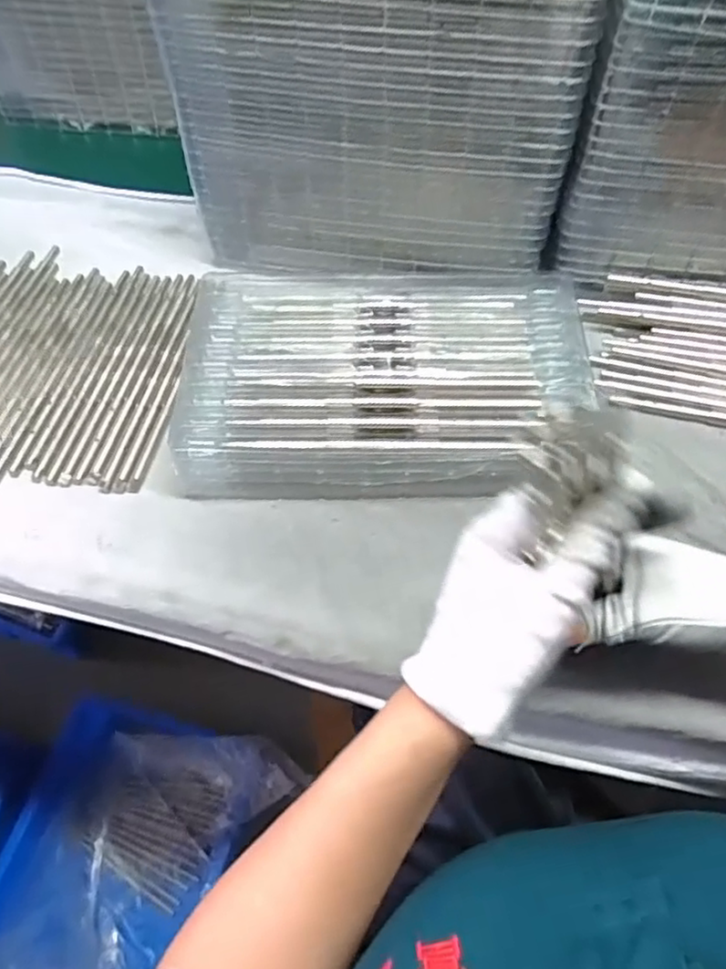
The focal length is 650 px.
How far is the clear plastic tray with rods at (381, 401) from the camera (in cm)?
47.0
